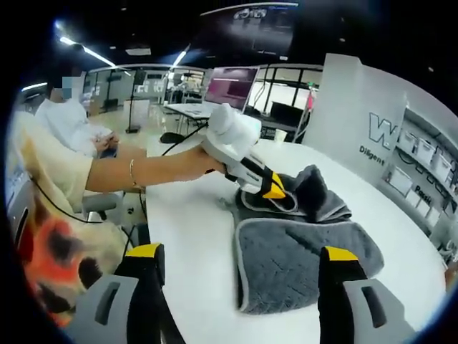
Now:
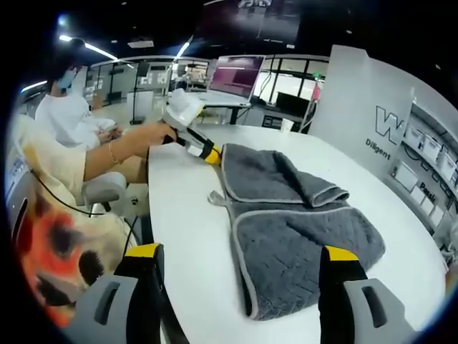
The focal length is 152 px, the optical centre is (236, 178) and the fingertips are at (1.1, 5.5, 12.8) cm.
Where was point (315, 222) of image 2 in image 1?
[313, 232]
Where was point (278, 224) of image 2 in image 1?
[277, 232]
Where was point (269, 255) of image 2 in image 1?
[265, 257]
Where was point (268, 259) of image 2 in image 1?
[264, 260]
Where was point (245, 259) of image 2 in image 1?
[243, 259]
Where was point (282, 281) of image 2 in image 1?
[274, 280]
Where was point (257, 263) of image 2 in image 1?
[253, 262]
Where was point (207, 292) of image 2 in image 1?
[205, 288]
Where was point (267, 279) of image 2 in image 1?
[260, 277]
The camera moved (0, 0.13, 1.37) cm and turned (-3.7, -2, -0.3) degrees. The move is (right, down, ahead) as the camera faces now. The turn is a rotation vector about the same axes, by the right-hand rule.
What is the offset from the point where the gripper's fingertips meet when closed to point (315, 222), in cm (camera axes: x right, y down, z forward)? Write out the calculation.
Match in image 1: (313, 232)
Lens distortion: too large to triangulate
Depth by eye ≈ 24.7 cm
Right of the camera ≈ 14.6 cm
Down from the camera ≈ 8.2 cm
Offset = (right, down, depth) - fingertips = (14.6, 8.2, 24.7) - (1.1, 5.5, 12.8) = (13.5, 2.7, 11.9) cm
Between the fingers? no
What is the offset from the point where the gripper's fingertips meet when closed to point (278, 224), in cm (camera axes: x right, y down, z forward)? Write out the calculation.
Match in image 1: (277, 232)
Lens distortion: small
Without the rotation = (277, 232) rotated by (3.7, 2, 0.3) degrees = (282, 222)
Parallax in x = 282 - 278 = 4 px, too small to triangulate
Depth by eye ≈ 23.1 cm
Right of the camera ≈ 6.7 cm
Down from the camera ≈ 7.5 cm
Offset = (right, down, depth) - fingertips = (6.7, 7.5, 23.1) - (1.1, 5.5, 12.8) = (5.6, 2.0, 10.3) cm
Between the fingers? no
